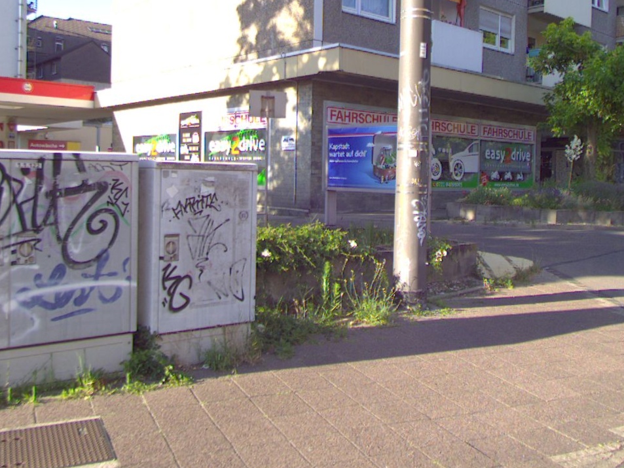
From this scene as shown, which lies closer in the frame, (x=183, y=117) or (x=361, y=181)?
(x=361, y=181)

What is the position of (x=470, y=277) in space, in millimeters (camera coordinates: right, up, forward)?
(1884, -496, 7904)

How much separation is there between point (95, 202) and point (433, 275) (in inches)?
182

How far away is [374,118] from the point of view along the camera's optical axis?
902 cm

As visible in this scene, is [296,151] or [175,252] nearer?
[175,252]

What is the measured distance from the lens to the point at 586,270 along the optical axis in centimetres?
895

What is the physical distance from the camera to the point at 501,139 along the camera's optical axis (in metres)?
23.2

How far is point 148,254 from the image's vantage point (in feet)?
14.3

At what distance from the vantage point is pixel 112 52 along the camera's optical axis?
85.3 feet

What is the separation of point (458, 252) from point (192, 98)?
50.6 ft

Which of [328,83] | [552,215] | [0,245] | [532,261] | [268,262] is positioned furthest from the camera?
[328,83]

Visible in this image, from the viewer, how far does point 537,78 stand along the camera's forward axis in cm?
2386

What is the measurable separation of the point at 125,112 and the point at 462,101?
42.9 ft

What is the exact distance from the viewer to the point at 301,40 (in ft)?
56.5

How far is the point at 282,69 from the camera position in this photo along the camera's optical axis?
17.2m

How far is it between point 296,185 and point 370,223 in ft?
27.0

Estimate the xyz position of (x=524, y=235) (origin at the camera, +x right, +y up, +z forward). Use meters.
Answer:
(4.18, -0.02, 13.00)

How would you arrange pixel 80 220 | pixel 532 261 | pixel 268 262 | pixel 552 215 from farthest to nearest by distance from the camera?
pixel 552 215, pixel 532 261, pixel 268 262, pixel 80 220

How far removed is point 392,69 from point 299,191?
3.97 m

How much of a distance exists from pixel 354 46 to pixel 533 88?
8.56 meters

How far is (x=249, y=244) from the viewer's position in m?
4.74

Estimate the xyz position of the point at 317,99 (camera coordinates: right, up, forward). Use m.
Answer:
(0.13, 3.45, 17.09)

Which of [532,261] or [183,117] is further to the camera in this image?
[183,117]
